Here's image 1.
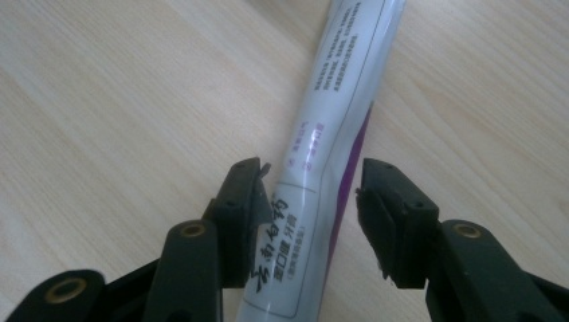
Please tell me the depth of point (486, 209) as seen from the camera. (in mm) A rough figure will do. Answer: 152 mm
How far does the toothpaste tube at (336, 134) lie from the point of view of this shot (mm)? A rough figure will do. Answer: 120 mm
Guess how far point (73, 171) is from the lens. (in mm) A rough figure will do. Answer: 135 mm
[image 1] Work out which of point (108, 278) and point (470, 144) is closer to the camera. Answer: point (108, 278)
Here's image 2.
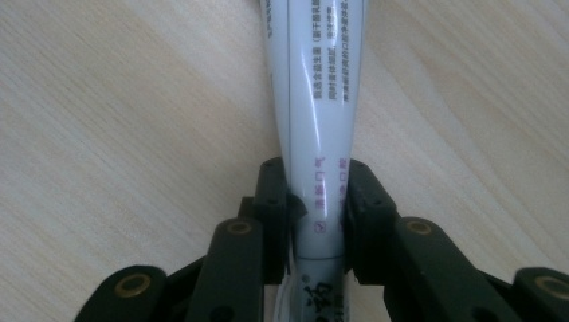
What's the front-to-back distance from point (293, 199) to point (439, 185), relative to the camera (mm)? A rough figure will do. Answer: 43 mm
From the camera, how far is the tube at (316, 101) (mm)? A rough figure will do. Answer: 77 mm
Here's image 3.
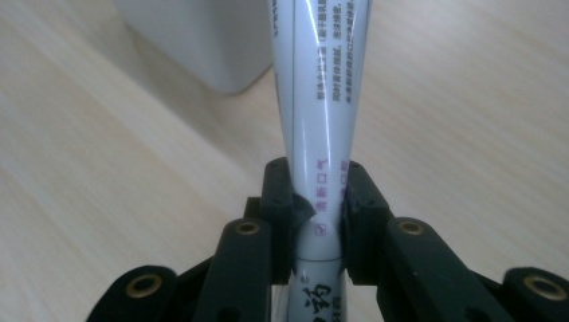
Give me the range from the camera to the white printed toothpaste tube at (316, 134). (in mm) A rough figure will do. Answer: 79 mm
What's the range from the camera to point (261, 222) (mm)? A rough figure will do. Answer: 72 mm
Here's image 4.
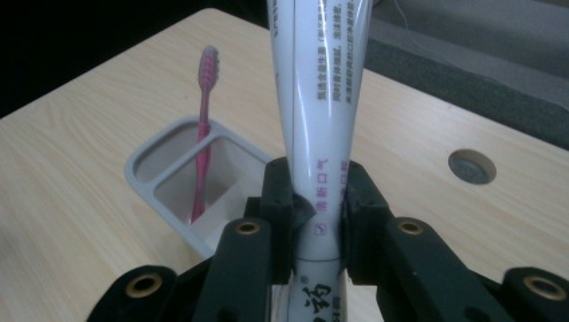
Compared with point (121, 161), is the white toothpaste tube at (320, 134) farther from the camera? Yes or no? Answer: no
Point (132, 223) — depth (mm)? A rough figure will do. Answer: 312 mm
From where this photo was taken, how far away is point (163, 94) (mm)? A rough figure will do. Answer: 434 mm
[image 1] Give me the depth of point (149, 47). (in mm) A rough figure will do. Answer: 153 mm
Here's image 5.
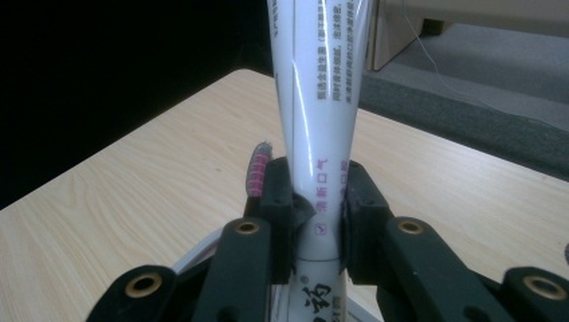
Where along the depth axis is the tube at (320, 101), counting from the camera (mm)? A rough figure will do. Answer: 79 mm
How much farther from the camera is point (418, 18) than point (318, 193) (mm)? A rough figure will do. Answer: 1744 mm
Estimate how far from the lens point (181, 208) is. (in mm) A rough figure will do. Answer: 341 mm
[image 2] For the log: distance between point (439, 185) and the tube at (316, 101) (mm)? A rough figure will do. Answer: 79 mm
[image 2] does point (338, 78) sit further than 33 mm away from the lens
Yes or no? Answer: yes
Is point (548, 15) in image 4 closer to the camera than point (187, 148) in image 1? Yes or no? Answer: no
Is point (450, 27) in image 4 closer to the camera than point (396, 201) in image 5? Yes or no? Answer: no
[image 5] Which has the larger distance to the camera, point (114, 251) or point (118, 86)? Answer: point (118, 86)
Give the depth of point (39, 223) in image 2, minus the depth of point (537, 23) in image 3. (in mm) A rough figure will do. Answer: -146 mm
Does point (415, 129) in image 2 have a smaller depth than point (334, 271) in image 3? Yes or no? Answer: no
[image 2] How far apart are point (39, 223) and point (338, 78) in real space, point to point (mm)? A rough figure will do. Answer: 126 mm
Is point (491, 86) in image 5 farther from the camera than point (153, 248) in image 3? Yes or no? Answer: yes
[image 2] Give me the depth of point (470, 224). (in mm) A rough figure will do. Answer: 126 mm
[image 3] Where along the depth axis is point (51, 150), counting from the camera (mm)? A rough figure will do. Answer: 228 mm
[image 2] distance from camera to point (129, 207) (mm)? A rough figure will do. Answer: 116 mm
